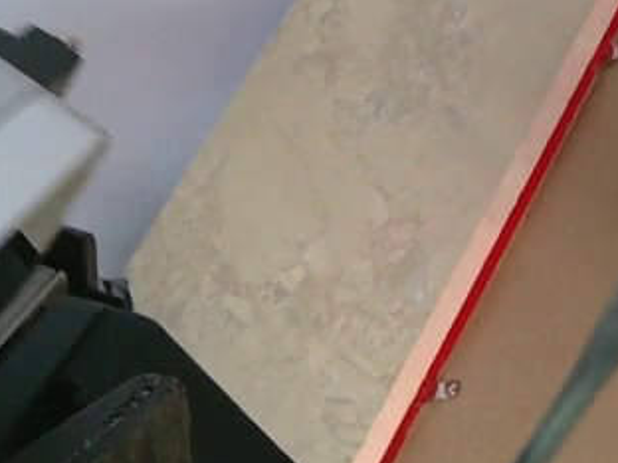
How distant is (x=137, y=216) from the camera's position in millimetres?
741

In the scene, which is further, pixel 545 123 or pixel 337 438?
pixel 337 438

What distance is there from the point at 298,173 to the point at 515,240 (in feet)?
0.73

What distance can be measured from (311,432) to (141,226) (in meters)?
0.37

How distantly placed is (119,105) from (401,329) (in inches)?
15.11

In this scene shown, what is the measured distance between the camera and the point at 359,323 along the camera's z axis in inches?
17.13

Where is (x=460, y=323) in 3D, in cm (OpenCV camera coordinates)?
(7.0, 4.2, 35.7)

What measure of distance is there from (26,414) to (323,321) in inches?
13.03

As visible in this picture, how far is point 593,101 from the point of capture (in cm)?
34.1

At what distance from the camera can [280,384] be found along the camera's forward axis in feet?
1.55

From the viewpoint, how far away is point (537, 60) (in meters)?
0.39

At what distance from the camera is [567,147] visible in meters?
0.34

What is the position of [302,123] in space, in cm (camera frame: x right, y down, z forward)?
(-0.4, -7.8, 56.2)

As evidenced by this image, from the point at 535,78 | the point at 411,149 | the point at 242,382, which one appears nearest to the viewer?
the point at 535,78

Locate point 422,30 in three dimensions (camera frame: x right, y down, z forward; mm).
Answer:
(73, -129, 485)

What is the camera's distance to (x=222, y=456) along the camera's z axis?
5.51 inches

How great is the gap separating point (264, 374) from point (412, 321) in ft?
0.41

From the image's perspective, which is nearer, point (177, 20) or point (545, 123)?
point (545, 123)

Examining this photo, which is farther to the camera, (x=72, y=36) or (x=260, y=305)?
(x=72, y=36)

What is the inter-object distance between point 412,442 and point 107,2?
44.9cm

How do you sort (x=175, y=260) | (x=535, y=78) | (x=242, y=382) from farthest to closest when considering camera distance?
(x=175, y=260), (x=242, y=382), (x=535, y=78)

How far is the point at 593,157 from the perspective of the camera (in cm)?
33.1

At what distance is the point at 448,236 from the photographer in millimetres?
402
